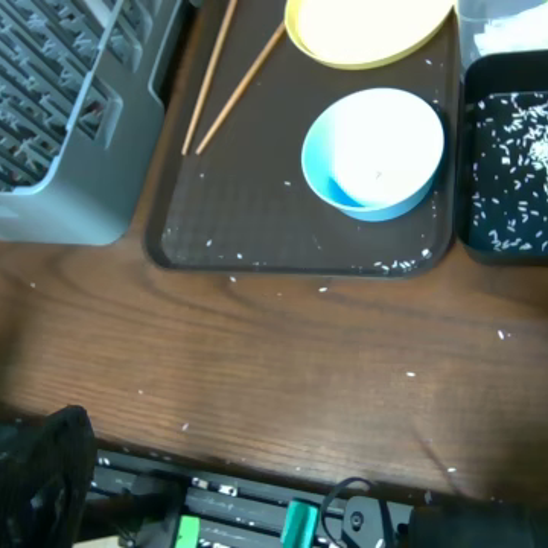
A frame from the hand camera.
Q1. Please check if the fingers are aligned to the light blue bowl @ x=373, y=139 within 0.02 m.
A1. No.

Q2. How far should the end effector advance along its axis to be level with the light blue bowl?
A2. About 0.388 m.

